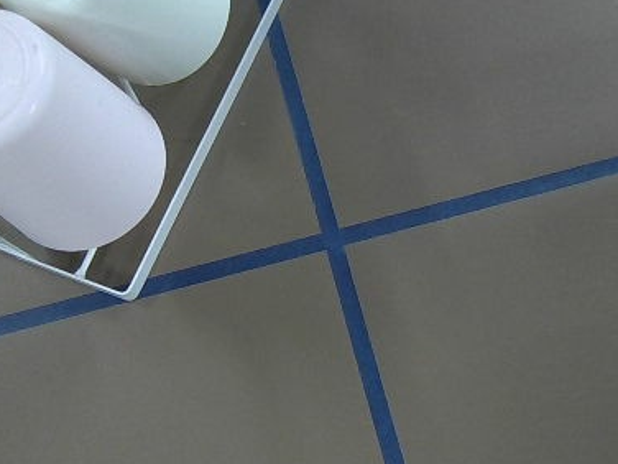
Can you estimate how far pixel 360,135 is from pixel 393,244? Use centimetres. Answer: Close to 6.6 centimetres.
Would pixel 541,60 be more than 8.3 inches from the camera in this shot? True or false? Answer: true
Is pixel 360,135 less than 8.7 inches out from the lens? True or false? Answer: false
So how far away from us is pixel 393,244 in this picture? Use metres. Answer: About 0.417 metres.
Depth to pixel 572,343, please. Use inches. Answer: Somewhere near 15.5 inches.
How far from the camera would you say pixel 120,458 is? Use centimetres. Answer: Depth: 39.3 centimetres.
